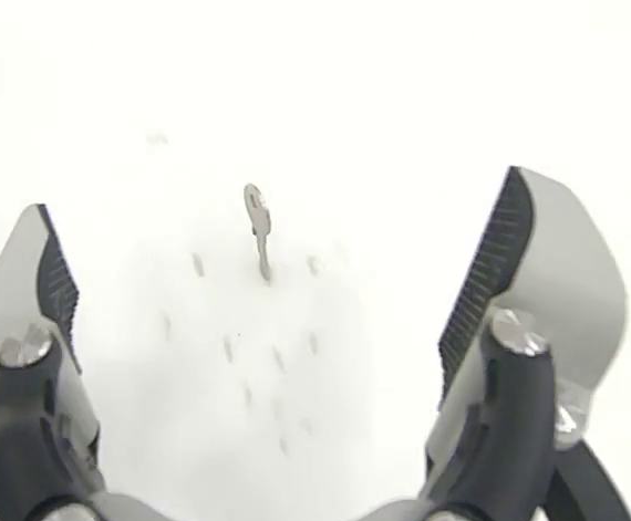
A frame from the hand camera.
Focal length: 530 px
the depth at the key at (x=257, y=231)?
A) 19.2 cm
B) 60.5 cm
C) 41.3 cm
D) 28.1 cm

A

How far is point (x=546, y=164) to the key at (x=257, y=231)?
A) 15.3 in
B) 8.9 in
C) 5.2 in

C

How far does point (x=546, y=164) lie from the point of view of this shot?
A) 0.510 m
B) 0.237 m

B

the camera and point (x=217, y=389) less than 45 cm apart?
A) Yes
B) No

A

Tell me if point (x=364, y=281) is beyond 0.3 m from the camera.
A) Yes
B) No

B

